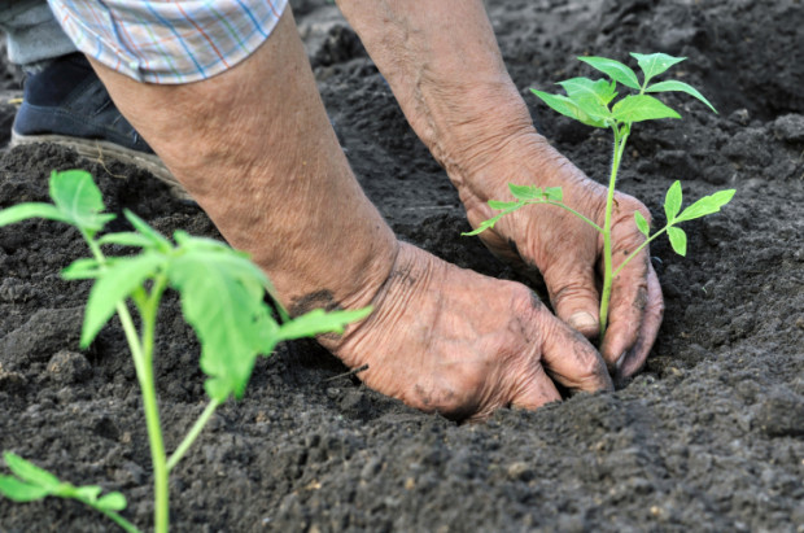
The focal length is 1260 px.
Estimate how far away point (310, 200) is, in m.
0.696
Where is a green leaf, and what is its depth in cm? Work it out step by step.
Position in the image: (223, 313)
Opposite edges: (205, 241), (241, 394)
Apparent size = sqrt((241 - 205)^2 + (394 - 241)^2) = 157 px
Real size ≈ 6.2 cm
Depth = focal length * real size / apparent size = 1260 * 6.2 / 157 = 49.8 cm
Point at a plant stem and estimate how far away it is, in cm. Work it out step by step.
Position in the image: (606, 223)
Opposite edges: (601, 340), (624, 125)
Apparent size = sqrt((624 - 601)^2 + (340 - 125)^2) = 216 px
Real size ≈ 12.2 cm
Depth = focal length * real size / apparent size = 1260 * 12.2 / 216 = 71.2 cm
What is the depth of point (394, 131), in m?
1.073
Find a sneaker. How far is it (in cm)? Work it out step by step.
Position in the image: (82, 118)
Opposite edges: (25, 81), (189, 197)
Apparent size = sqrt((189 - 25)^2 + (197 - 81)^2) = 201 px
Real size ≈ 14.9 cm
Depth = focal length * real size / apparent size = 1260 * 14.9 / 201 = 93.4 cm
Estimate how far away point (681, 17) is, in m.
1.177
